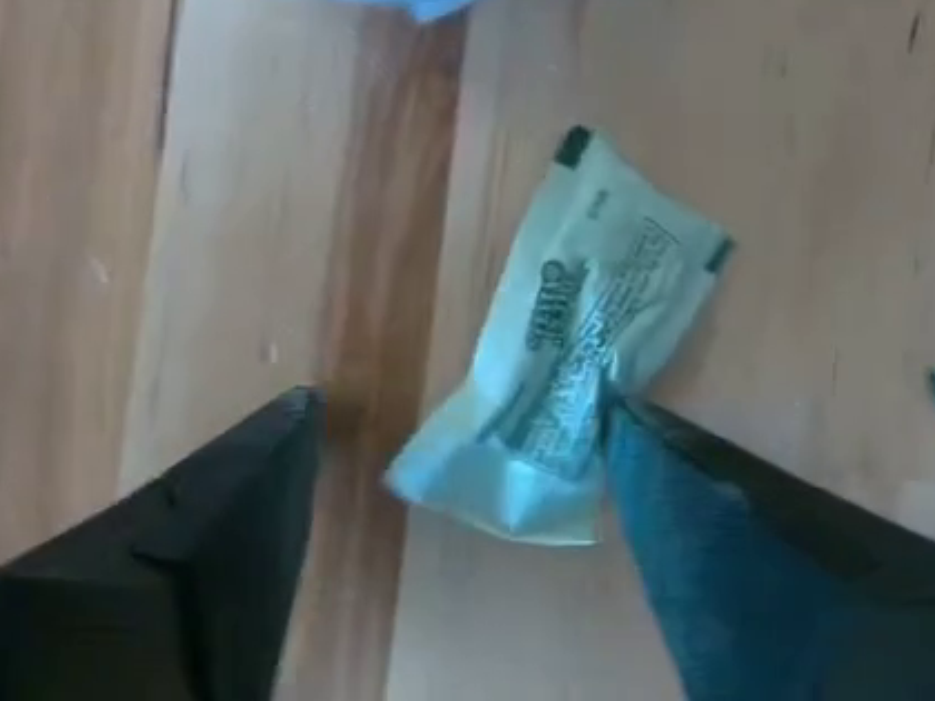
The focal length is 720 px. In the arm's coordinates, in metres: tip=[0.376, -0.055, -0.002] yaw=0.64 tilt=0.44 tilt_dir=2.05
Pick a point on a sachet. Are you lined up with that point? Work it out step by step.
Sachet: at (504, 484)
Where the gripper would land: (475, 434)
Gap right in the image ≈ 0.004 m
Gap up in the image ≈ -0.007 m
Image right, in the arm's axes = (cos(yaw), sin(yaw)) = (cos(0.64), sin(0.64)) = (0.802, 0.597)
Image up, in the arm's axes = (-sin(yaw), cos(yaw)) = (-0.597, 0.802)
Move = gap right * image right + gap up * image up = 0.004 * (0.802, 0.597) + (-0.007) * (-0.597, 0.802) = (0.007, -0.003) m
New position = tip + move = (0.376, -0.055) + (0.007, -0.003) = (0.383, -0.058) m
Distance to move = sqrt(0.007^2 + (-0.003)^2) = 0.008 m
Lined up (within 0.02 m)? 0.008 < 0.02, so yes
